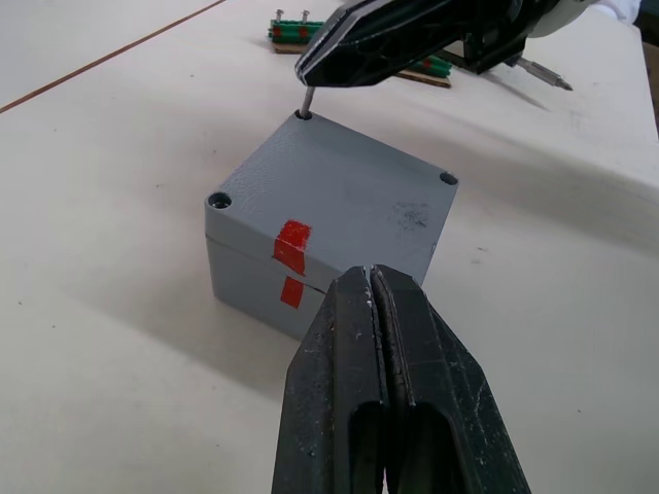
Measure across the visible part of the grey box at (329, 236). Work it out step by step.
Real size: about 7.4 cm
Endpoints: (219, 188), (423, 277)
Apparent size = sqrt((423 - 219)^2 + (277 - 188)^2) = 223 px
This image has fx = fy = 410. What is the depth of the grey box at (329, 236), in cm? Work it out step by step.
Distance from the camera = focal length * real size / apparent size = 410 * 7.4 / 223 = 13.6 cm
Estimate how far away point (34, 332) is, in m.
0.148
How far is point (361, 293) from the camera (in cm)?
7.8
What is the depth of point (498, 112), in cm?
32.2
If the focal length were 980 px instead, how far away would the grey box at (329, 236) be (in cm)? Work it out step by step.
Distance from the camera = focal length * real size / apparent size = 980 * 7.4 / 223 = 32.5 cm
